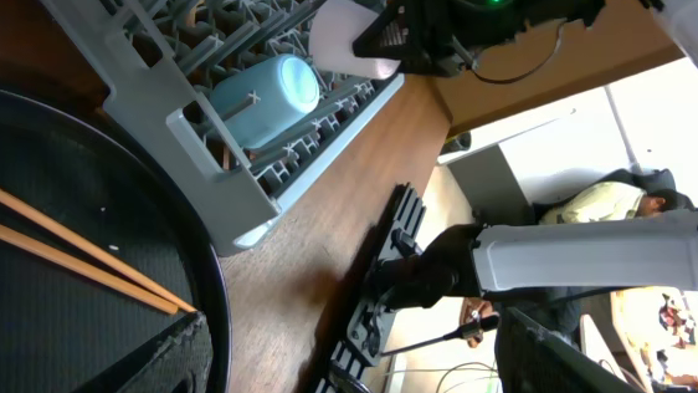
(1) Compute the depth of the spot at <691, 136> in camera coordinates. Report lengths in cm.
Solution: I'd say 221.4 cm.
(2) Compute the depth of the spot at <277, 137> in camera coordinates. Report lengths in cm.
Solution: I'd say 43.4 cm.
(3) Compute the depth of the spot at <606, 111> in camera coordinates. Report lengths in cm.
Solution: I'd say 232.8 cm.
(4) Compute the depth of the spot at <598, 143> in camera coordinates. Report lengths in cm.
Solution: I'd say 243.6 cm.
(5) Compute the depth of the spot at <167, 92> in camera coordinates. Report lengths in cm.
Solution: I'd say 30.0 cm.
